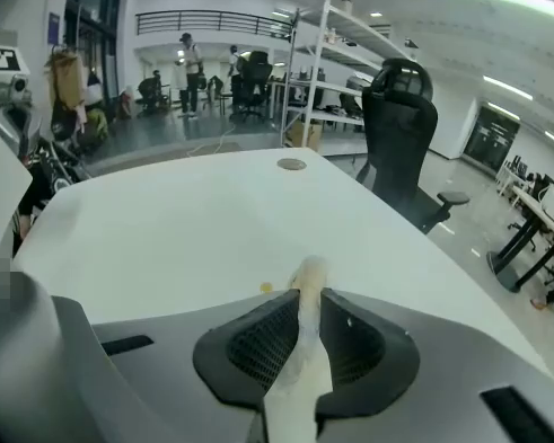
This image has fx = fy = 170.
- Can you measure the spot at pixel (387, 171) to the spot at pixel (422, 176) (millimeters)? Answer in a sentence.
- Between the spot at pixel (387, 171) and the spot at pixel (422, 176), the distance is 2816 mm.
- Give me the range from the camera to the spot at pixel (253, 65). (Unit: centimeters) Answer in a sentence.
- Relative to the camera, the spot at pixel (253, 65) sits at a depth of 212.0 cm.
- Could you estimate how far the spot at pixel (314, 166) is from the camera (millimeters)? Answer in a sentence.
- The range from the camera to the spot at pixel (314, 166) is 324 mm.
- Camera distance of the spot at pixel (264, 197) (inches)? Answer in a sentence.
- From where the picture was taken, the spot at pixel (264, 197) is about 9.3 in away.
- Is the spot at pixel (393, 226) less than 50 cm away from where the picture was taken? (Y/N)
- Y.
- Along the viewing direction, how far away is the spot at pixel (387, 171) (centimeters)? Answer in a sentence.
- The depth of the spot at pixel (387, 171) is 65.3 cm.
